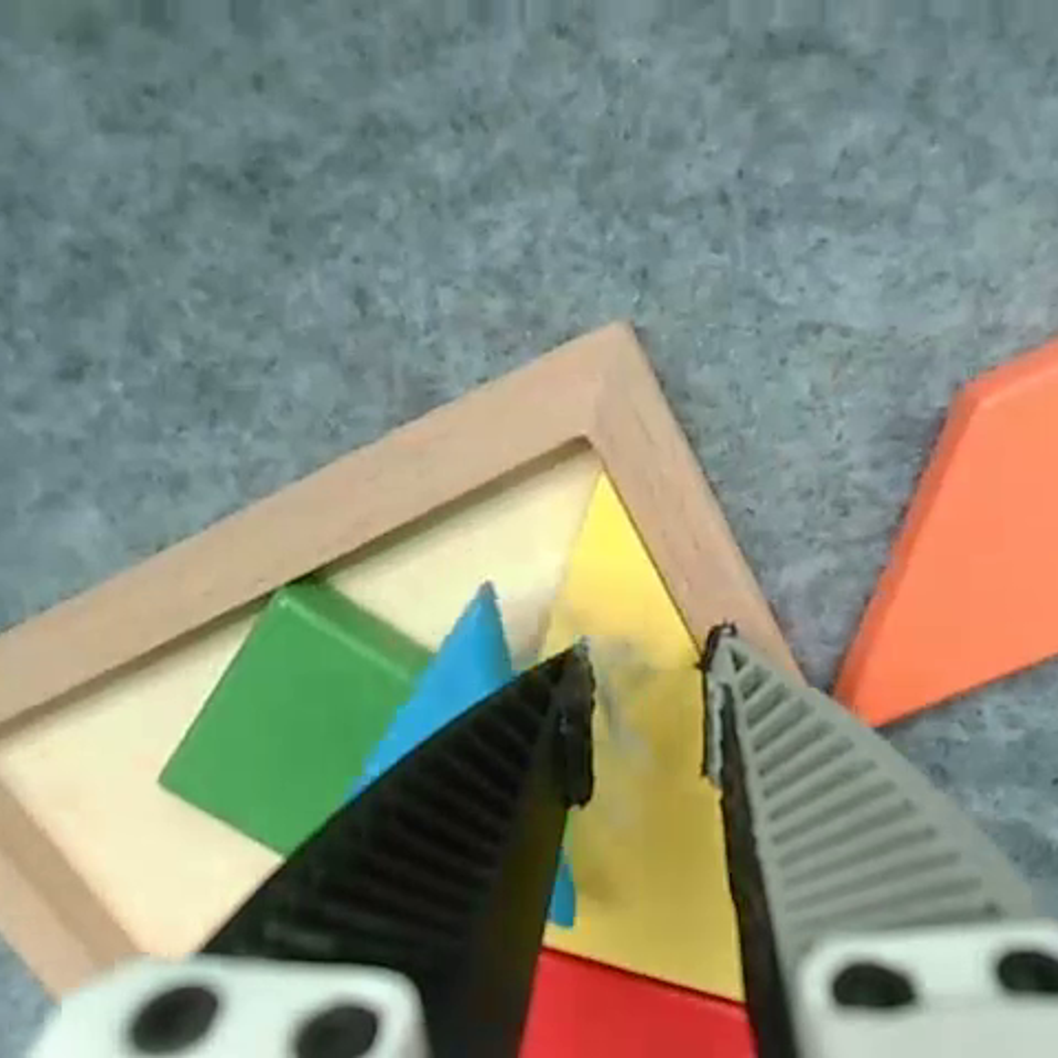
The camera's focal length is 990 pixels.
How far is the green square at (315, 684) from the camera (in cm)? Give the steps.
True span ≈ 3.6 cm
Opposite edges: (229, 823), (363, 608)
Span in the image = √((363 − 229)² + (823 − 608)²) = 253 px
Distance = focal length × true span / span in the image = 990 × 3.6 / 253 = 14.1 cm
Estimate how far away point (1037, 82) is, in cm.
11.4
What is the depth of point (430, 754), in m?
0.11
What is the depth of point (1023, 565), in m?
0.12
